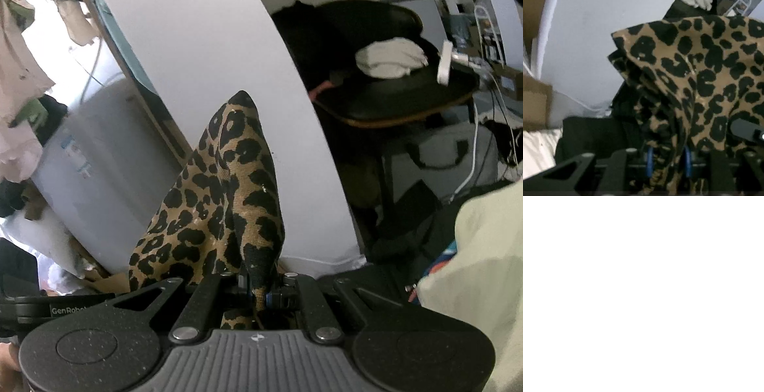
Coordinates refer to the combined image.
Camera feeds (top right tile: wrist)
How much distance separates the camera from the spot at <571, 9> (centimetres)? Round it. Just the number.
34
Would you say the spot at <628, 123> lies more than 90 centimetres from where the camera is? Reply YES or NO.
NO
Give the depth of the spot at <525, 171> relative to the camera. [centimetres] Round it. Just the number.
44
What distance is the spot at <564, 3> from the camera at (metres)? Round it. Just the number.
0.32
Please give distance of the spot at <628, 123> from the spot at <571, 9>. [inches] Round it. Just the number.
16
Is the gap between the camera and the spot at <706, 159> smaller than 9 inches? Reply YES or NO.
YES
